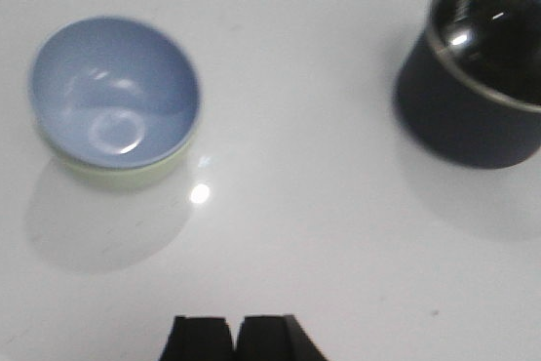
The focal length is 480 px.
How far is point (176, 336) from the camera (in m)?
0.105
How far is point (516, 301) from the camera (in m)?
0.410
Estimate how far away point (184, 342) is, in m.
0.102
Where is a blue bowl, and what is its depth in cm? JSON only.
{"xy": [115, 98], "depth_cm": 43.6}
